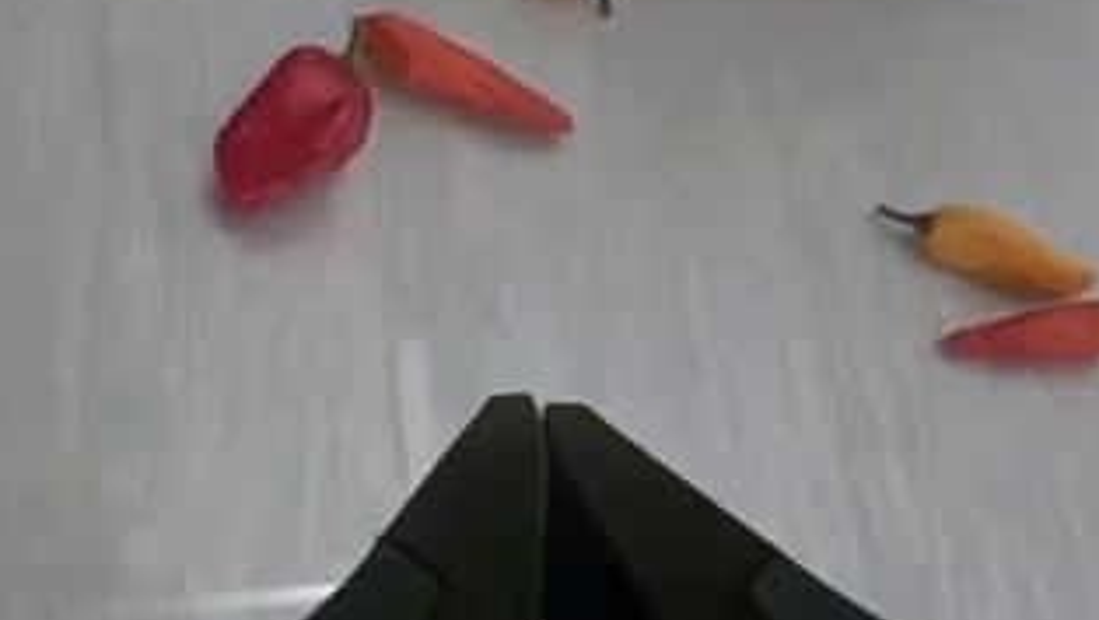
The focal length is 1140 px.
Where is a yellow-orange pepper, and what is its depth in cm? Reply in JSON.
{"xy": [978, 243], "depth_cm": 29.7}
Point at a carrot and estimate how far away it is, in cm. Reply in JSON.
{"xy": [411, 54], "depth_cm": 27.2}
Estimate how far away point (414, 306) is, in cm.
25.7
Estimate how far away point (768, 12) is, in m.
0.33
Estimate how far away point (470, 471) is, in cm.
8.7
